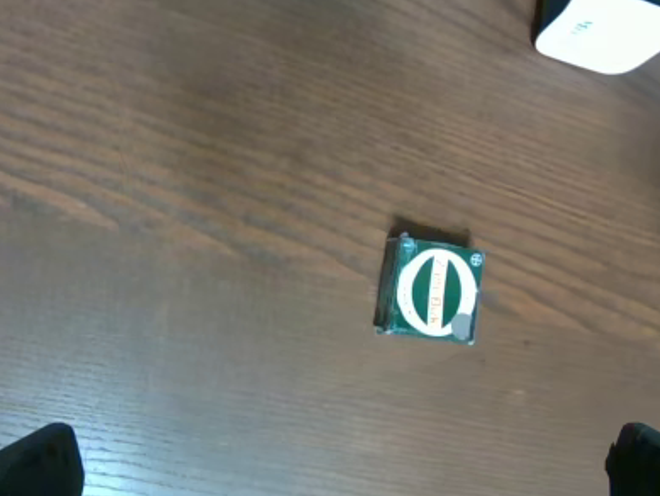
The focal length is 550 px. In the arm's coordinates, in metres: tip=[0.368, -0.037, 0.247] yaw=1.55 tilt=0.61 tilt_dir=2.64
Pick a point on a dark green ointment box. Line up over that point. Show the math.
Dark green ointment box: pixel (431, 270)
Spot straight below the gripper: (209, 347)
Error right in the picture ~ 0.138 m
Error up in the picture ~ 0.050 m
Picture right, in the arm's axes = (cos(yaw), sin(yaw)) = (cos(1.55), sin(1.55)) = (0.021, 1.000)
Picture up, in the arm's axes = (-sin(yaw), cos(yaw)) = (-1.000, 0.021)
Move = error right * picture right + error up * picture up = 0.138 * (0.021, 1.000) + 0.050 * (-1.000, 0.021) = (-0.047, 0.139) m
Target = tip + move = (0.368, -0.037) + (-0.047, 0.139) = (0.321, 0.102) m
Distance to move = sqrt((-0.047)**2 + 0.139**2) = 0.147 m
Already lined up (within 0.02 m)? 0.147 >= 0.02, so no
